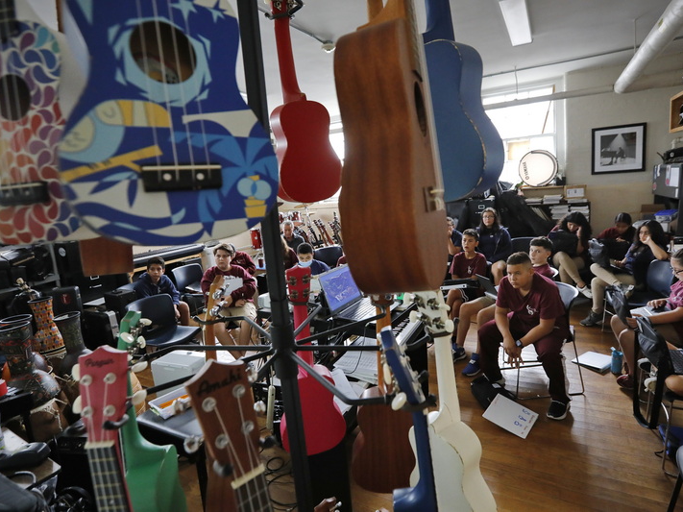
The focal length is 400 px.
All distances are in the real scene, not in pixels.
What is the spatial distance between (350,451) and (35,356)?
1915 mm

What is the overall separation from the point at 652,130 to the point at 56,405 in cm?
811

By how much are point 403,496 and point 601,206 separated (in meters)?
7.47

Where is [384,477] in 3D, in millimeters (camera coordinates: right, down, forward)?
(113, 579, 1051)

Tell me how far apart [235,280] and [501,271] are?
2986 mm

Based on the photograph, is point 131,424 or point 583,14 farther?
point 583,14

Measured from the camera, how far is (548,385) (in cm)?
327

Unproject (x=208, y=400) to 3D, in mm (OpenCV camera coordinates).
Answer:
(-186, 203, 567)

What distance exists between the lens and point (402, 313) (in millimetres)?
1119

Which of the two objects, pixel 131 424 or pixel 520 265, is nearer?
pixel 131 424

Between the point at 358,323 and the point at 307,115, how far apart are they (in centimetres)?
56

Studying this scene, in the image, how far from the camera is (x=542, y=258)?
3560 mm

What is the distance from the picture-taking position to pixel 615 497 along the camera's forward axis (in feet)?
6.79

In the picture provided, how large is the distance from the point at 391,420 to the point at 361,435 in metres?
0.11

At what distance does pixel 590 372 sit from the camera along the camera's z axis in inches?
133

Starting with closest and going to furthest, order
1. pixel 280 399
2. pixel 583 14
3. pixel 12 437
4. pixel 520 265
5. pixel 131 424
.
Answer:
pixel 131 424
pixel 12 437
pixel 280 399
pixel 520 265
pixel 583 14

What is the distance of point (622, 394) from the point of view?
303cm

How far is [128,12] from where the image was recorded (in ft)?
1.54

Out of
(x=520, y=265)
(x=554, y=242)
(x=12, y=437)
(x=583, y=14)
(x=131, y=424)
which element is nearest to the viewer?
(x=131, y=424)

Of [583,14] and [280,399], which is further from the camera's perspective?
[583,14]

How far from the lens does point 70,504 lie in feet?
5.29

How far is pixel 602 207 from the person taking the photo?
22.1ft

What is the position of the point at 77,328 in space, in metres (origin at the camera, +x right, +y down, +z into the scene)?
(-1.73, 0.47, 2.64)
